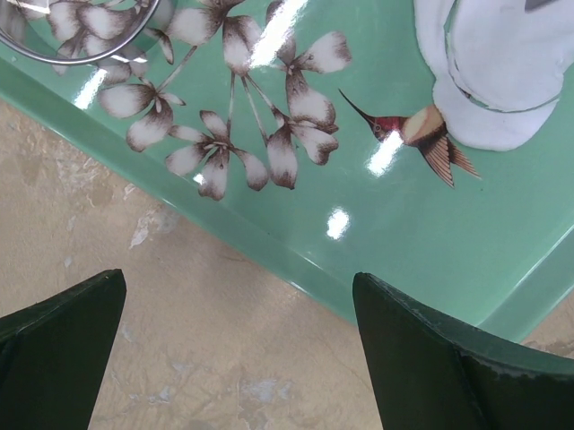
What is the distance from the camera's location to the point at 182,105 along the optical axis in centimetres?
18.1

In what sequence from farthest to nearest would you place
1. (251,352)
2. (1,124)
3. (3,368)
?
(251,352) → (1,124) → (3,368)

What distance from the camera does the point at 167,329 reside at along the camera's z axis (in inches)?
8.52

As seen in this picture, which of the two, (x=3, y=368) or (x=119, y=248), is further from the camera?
(x=119, y=248)

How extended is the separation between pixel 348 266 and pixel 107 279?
12.9 cm

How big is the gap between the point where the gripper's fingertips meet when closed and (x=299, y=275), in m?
0.062

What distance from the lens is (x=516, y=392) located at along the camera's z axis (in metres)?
0.058

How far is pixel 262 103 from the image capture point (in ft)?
0.603

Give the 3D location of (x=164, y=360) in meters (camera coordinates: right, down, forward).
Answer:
(-0.073, 0.086, 0.222)

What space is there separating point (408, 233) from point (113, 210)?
0.156m

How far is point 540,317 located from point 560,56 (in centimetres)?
13.1

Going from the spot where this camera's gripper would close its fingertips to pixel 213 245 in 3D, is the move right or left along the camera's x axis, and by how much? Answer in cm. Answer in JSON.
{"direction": "left", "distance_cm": 2.1}

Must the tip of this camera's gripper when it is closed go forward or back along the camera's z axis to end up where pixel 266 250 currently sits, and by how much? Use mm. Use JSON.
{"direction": "forward", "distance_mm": 53}

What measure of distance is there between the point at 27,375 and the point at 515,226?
0.227 metres

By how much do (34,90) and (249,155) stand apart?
0.340 ft

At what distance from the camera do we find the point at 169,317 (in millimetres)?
215

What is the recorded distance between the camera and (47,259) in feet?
0.649

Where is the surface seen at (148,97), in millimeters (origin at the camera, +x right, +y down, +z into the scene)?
(-66, -56, 178)

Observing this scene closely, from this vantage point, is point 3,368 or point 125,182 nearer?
point 3,368

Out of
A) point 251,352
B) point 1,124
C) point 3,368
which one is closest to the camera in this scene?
point 3,368

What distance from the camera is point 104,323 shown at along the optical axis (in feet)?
0.406

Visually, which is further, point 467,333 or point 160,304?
point 160,304

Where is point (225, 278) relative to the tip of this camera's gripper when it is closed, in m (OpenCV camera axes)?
(-0.015, 0.009, 0.064)

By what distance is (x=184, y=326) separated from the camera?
0.217 metres

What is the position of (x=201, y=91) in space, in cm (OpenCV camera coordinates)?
(-4.1, -5.8, 18.0)

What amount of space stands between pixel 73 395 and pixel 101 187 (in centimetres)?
11.5

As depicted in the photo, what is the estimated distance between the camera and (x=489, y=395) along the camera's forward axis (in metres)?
0.064
